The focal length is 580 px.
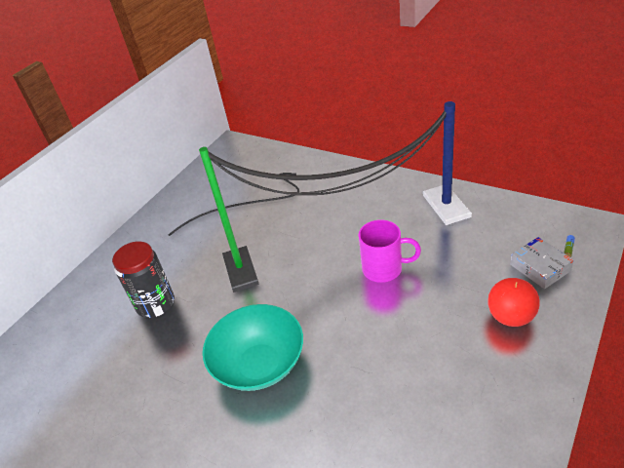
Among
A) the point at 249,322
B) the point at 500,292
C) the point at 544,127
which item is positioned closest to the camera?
the point at 500,292

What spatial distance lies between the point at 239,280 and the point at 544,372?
1.876ft

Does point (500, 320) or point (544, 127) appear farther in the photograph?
point (544, 127)

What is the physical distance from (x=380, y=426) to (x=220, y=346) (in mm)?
307

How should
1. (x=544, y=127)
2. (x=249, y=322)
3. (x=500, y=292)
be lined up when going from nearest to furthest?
1. (x=500, y=292)
2. (x=249, y=322)
3. (x=544, y=127)

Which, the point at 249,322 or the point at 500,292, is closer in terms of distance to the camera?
the point at 500,292

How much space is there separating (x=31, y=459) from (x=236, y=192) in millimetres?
696

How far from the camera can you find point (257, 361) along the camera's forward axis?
1.00m

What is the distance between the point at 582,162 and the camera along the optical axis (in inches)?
88.04

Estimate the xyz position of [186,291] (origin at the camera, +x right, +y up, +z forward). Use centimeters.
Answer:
(-25.1, -11.4, 115.0)

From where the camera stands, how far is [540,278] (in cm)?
102.9

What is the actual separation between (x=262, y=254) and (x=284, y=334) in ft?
0.77

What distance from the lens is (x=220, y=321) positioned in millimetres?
1008

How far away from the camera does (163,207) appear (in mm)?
1364

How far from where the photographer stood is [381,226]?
110.1cm

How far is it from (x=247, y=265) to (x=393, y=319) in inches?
12.51

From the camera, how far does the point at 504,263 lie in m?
1.09

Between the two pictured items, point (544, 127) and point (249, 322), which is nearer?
point (249, 322)

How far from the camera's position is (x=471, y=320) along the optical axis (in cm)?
100.6

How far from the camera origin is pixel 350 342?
1005 millimetres

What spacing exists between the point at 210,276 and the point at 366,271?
32.0cm

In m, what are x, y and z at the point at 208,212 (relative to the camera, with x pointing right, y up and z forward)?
(-0.238, 0.050, 1.320)

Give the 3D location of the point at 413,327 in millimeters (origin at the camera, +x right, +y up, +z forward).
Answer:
(179, -164, 1011)
